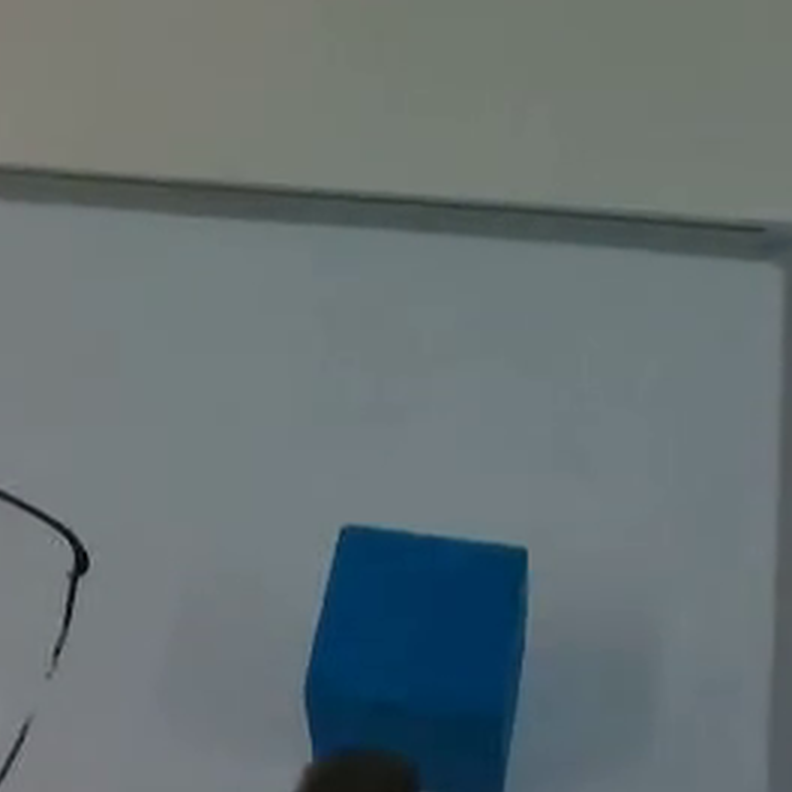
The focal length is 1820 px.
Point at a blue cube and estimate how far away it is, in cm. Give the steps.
Position in the image: (415, 673)
Edge pixels: (314, 647), (519, 676)
Size in the image = sqrt((519 - 314)**2 + (676 - 647)**2) = 207 px
True size ~ 5.1 cm
Distance from the camera = focal length * true size / size in the image = 1820 * 5.1 / 207 = 44.8 cm
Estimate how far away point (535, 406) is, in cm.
56.2
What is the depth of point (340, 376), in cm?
57.1
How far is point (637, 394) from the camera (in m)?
0.565
